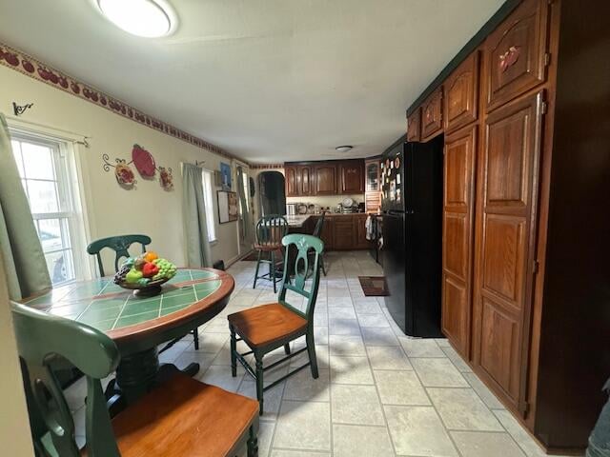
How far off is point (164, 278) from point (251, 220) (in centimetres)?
504

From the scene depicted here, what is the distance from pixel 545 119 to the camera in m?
1.08

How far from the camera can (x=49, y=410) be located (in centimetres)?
67

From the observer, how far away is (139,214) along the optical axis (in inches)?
104

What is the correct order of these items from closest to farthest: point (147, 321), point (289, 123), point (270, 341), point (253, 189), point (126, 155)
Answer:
1. point (147, 321)
2. point (270, 341)
3. point (126, 155)
4. point (289, 123)
5. point (253, 189)

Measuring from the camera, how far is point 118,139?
241cm

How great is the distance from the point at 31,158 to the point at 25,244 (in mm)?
692

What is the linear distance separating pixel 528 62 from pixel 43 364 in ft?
6.56

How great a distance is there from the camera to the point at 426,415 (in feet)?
4.66

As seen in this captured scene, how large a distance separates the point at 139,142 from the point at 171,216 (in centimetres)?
89

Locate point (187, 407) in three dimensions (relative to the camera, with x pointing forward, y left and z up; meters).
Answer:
(0.98, 0.45, -0.68)

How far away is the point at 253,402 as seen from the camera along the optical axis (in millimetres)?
1005

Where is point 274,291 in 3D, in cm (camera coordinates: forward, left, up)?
(337, 40, -82)

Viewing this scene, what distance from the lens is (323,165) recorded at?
609cm

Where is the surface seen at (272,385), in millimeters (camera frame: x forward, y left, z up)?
(1594, 202, -965)

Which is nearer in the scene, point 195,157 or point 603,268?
point 603,268

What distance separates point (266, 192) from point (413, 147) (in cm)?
575

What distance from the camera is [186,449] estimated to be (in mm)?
817

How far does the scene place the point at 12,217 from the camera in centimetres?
152

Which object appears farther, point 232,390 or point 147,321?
point 232,390

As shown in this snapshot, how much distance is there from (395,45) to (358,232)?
4.42 m

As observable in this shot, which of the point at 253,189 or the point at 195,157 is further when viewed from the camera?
the point at 253,189

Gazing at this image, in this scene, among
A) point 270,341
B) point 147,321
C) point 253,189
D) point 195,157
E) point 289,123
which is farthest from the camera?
point 253,189
